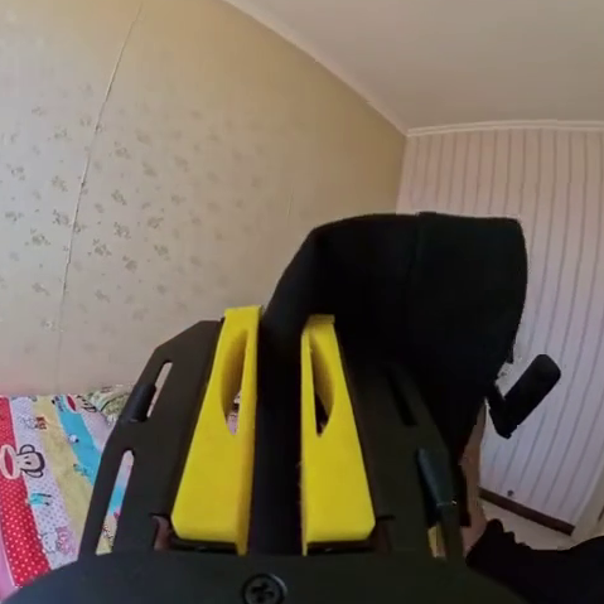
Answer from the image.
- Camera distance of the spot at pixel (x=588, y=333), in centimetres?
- 178.4 cm
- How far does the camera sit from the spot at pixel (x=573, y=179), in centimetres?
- 188.1 cm
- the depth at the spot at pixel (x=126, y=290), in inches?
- 65.6 in
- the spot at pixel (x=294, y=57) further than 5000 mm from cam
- No
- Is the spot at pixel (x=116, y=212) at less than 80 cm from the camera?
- No
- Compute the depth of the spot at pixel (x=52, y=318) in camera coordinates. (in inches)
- 56.9 in
